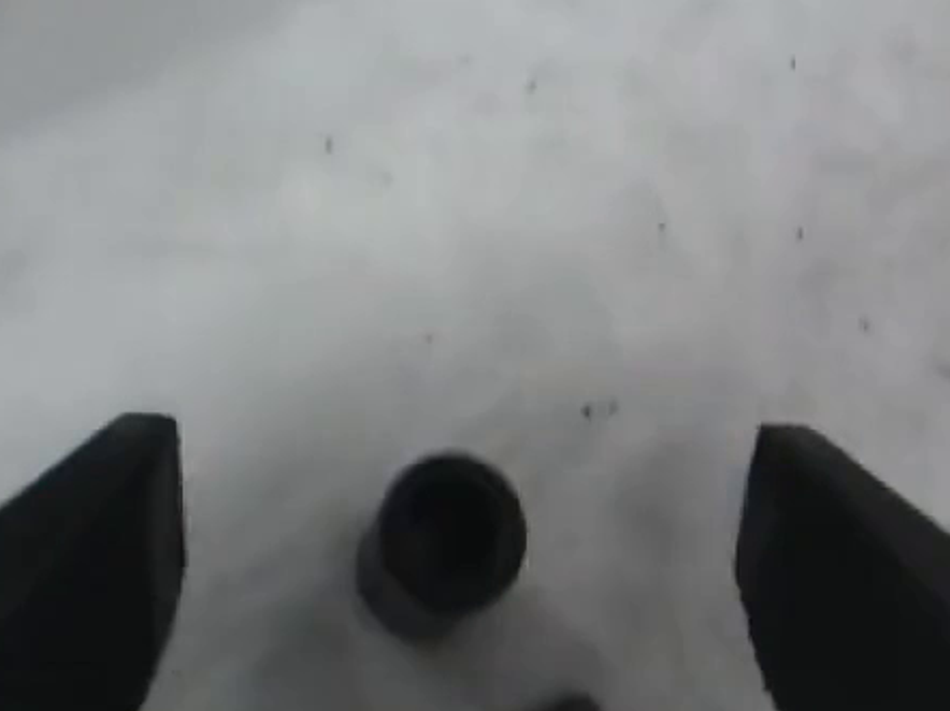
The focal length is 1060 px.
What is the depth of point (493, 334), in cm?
16.7
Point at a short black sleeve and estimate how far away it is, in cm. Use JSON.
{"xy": [441, 542], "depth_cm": 12.4}
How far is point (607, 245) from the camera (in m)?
0.18
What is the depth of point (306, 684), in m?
0.14
